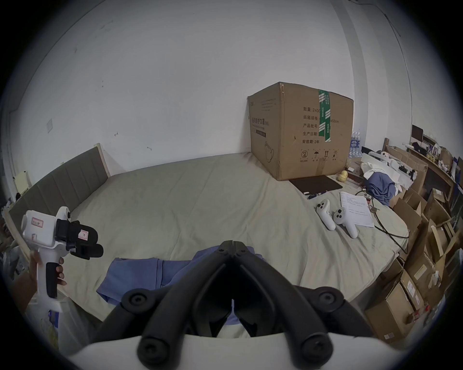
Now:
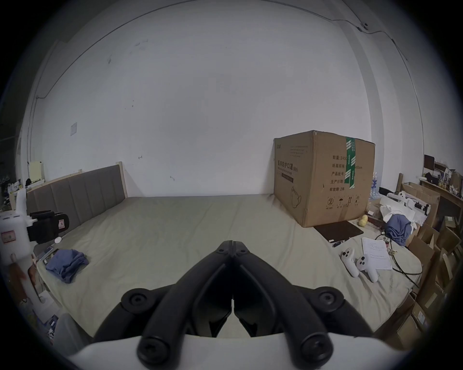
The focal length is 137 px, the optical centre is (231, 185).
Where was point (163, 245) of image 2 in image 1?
[142, 210]
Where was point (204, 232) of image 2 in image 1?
[179, 193]
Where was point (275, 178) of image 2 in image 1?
[251, 135]
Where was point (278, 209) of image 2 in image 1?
[254, 165]
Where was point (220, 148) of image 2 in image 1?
[193, 110]
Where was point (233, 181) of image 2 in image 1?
[208, 142]
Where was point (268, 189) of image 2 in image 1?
[245, 148]
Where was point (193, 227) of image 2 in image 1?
[169, 190]
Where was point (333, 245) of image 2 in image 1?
[307, 197]
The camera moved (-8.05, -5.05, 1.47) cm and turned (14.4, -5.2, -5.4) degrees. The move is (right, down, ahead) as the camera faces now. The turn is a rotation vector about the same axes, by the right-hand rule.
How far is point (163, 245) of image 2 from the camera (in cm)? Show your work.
Match in image 1: (142, 210)
Lens distortion: too large to triangulate
Estimated depth ≈ 52.5 cm
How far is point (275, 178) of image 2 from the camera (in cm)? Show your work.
Match in image 1: (251, 135)
Lens distortion: small
Without the rotation = (251, 135) rotated by (-14.4, 5.2, 5.4) degrees = (265, 173)
Parallax in x = 265 − 275 = -10 px
Pixels from centre = 265 − 231 = 34 px
Depth = (focal length × move right − pixels from centre × move ahead) ÷ parallax = (137 × (-8.05) − 34 × 1.47) ÷ (-10) = (-1102.85 − 49.98) ÷ (-10) = -1152.83 ÷ (-10) = 115.3 cm
